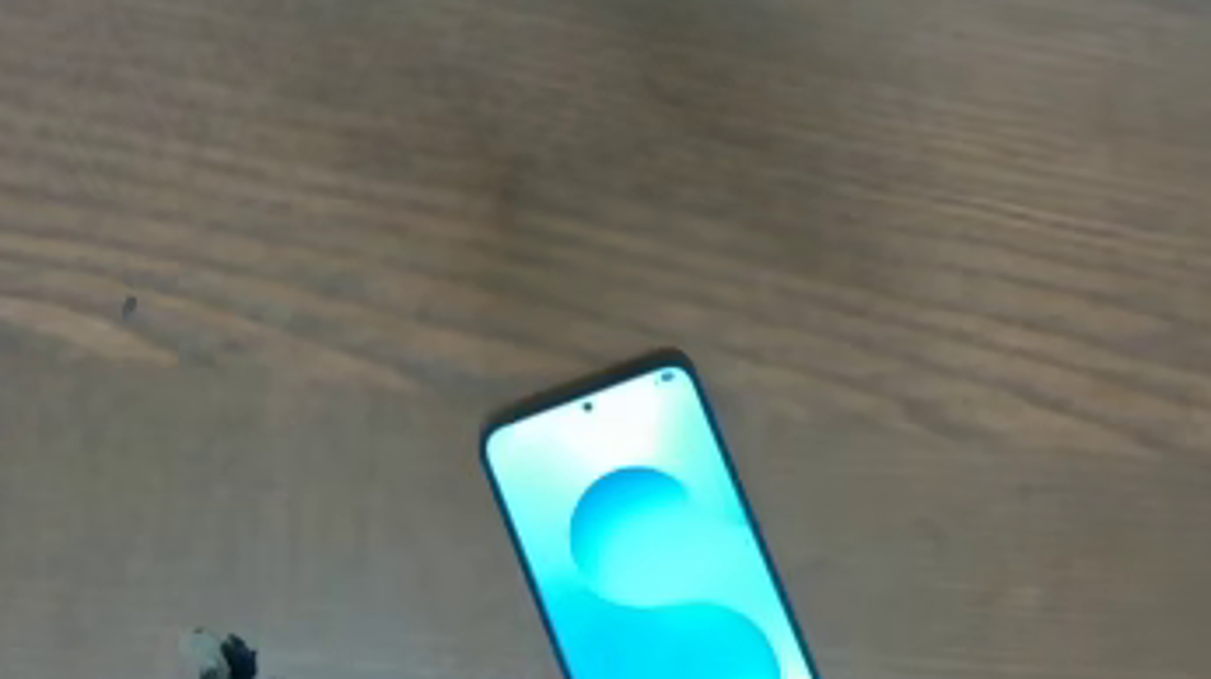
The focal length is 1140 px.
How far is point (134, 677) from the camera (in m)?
0.34
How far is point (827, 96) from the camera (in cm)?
42.8
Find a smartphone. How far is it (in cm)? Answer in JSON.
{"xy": [673, 628], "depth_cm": 36.6}
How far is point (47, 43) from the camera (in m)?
0.37
